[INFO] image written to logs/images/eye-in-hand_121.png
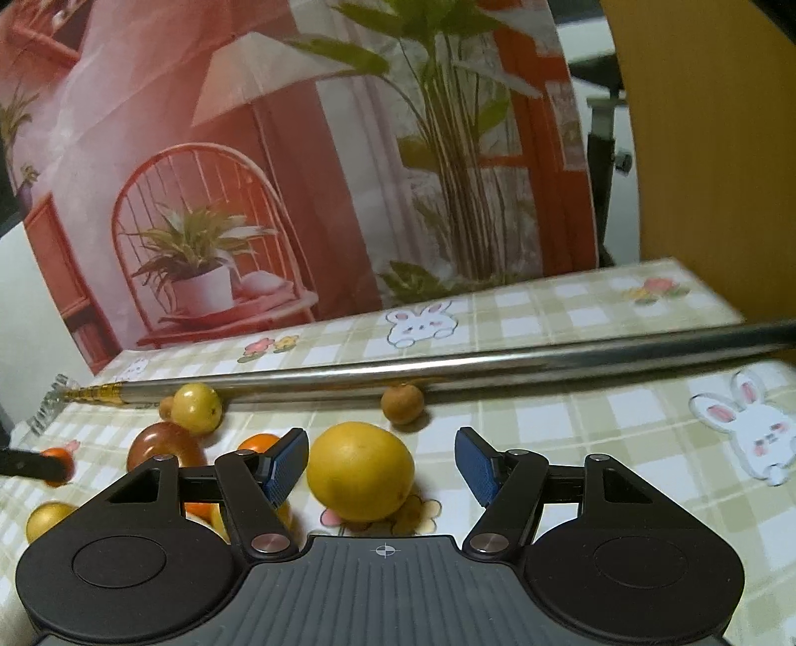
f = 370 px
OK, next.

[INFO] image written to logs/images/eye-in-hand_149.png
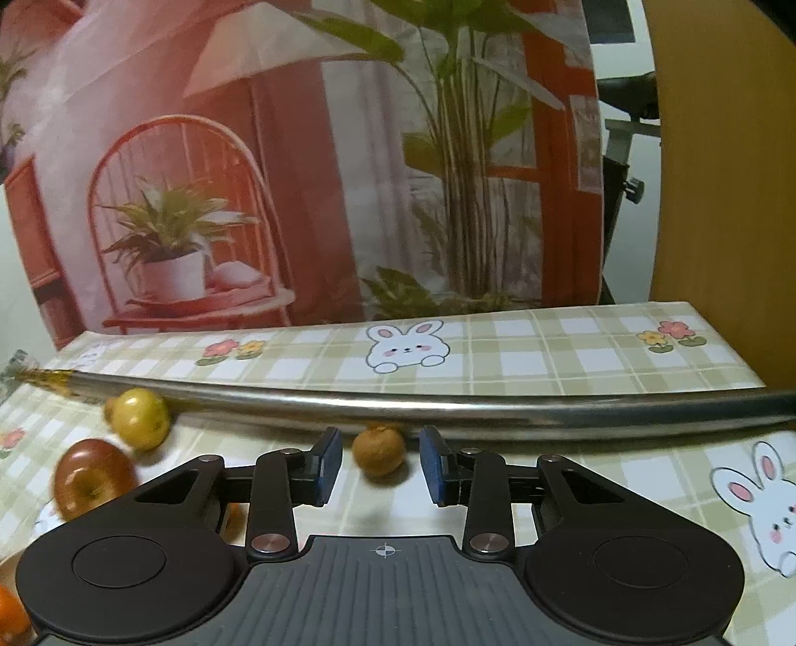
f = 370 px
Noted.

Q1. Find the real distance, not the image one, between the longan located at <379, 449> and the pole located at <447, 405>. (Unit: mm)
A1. Around 48 mm, point to point.

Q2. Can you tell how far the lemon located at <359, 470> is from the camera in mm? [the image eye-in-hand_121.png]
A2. Looks like 179 mm.

